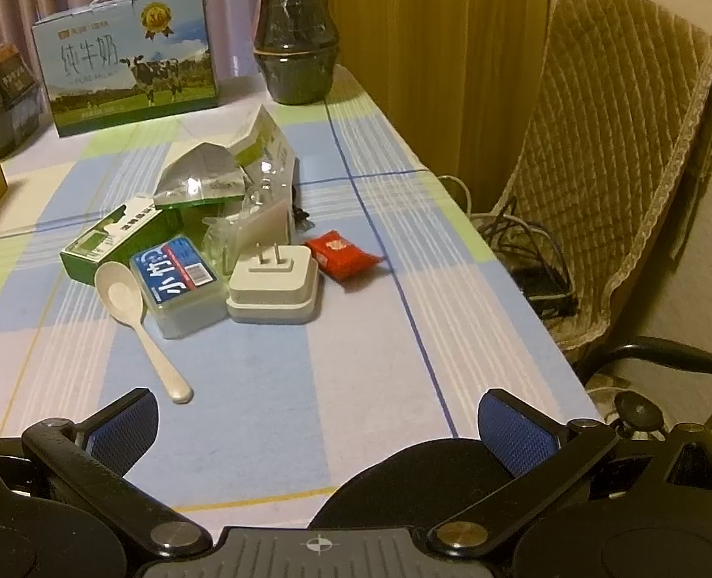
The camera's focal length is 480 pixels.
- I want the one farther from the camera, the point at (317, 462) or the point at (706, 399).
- The point at (706, 399).
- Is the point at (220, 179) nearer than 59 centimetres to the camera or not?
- Yes.
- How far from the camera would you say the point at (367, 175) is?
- About 52.4 centimetres.
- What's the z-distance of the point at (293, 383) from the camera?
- About 30.7 centimetres.
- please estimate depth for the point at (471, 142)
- About 105.3 centimetres.
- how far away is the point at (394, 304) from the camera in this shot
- About 36.3 centimetres.
